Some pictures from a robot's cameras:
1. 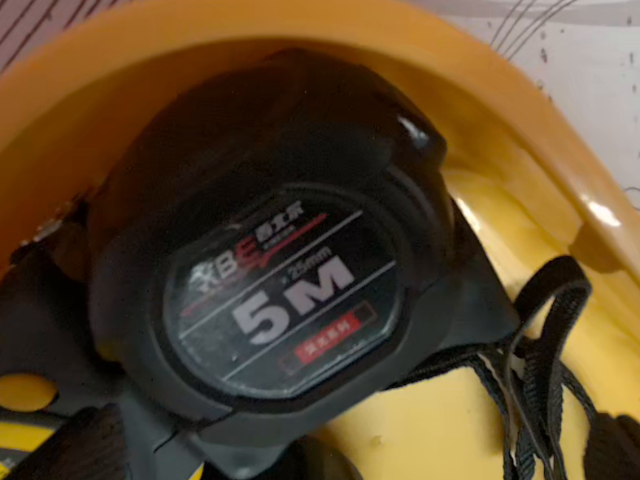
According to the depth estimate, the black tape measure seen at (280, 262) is 9.4cm from the camera.
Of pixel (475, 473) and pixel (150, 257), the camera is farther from pixel (475, 473).
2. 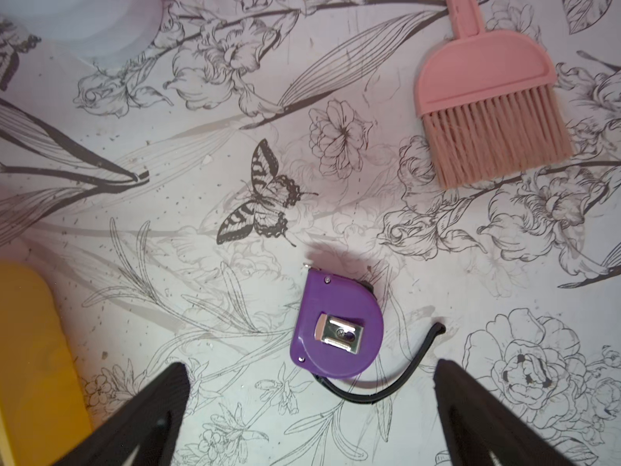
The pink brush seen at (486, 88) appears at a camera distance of 21.9cm.
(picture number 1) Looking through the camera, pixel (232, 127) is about 8.7cm away.
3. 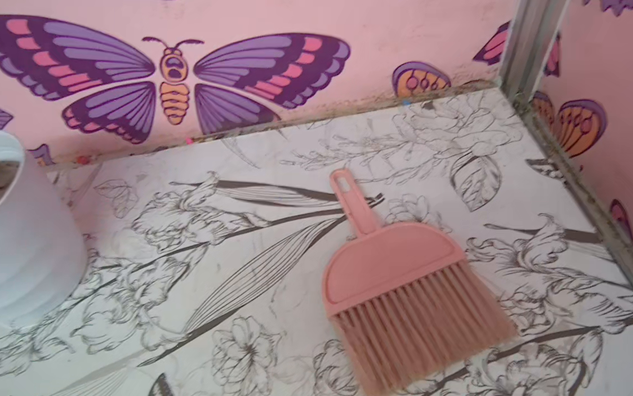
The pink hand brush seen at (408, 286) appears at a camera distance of 29.2cm.
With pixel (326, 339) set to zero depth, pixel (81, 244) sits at 6.4cm.
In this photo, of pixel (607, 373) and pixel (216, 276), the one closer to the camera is pixel (607, 373).
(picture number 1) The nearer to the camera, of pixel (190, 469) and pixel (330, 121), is pixel (330, 121).
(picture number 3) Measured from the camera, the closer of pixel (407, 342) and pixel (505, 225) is pixel (407, 342).
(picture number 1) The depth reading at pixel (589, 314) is 15.2cm.
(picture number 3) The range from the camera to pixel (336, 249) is 32.9cm.
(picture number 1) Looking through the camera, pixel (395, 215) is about 9.1cm away.
